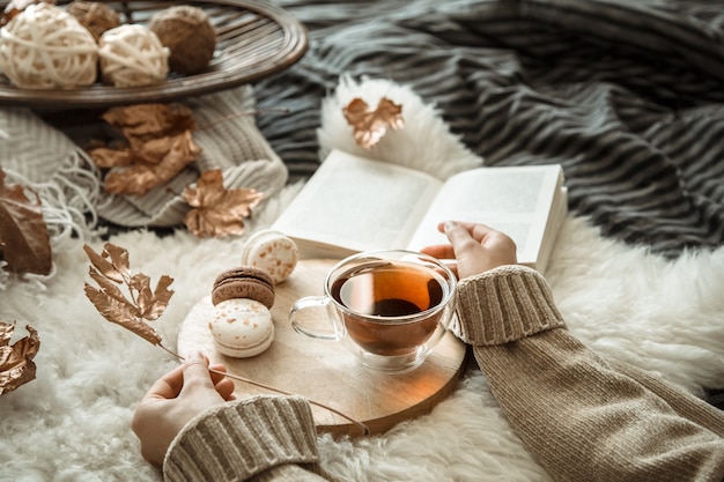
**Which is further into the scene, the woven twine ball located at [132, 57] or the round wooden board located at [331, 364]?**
The woven twine ball

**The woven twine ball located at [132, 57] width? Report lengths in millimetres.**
63 millimetres

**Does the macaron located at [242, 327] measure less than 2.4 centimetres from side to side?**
No

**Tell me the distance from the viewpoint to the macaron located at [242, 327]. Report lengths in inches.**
32 inches

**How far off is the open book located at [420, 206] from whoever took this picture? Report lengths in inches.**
40 inches

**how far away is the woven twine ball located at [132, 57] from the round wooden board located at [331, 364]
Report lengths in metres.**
0.36 metres

